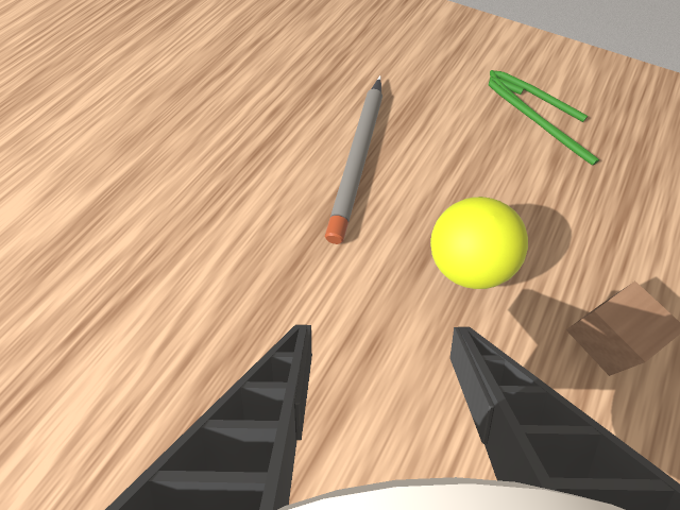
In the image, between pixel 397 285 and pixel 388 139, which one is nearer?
pixel 397 285

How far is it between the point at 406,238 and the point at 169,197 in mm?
135

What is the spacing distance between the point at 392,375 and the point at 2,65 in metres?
0.341

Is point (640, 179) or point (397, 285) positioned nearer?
point (397, 285)

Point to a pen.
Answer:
(354,166)

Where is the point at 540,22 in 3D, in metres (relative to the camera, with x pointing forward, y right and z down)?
(1.797, 0.880, -1.020)

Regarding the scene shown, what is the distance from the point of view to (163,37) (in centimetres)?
30.2

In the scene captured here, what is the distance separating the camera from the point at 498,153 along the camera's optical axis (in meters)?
0.244

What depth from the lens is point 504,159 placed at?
0.242 metres

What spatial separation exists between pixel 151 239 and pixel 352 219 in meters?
0.109

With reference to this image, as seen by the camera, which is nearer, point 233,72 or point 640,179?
point 640,179

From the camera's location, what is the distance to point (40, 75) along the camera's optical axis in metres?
0.284

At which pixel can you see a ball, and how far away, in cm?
(479, 242), 17.0 cm

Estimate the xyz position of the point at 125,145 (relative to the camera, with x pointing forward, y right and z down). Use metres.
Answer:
(0.252, -0.132, -0.068)

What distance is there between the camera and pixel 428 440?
0.561ft

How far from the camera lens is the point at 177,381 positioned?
0.184 m

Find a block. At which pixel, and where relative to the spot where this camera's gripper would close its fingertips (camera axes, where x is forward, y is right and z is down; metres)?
(625, 329), offset (0.059, 0.105, 0.008)

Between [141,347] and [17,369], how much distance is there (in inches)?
2.21

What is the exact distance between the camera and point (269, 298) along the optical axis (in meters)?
0.202

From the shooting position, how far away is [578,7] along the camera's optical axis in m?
1.843
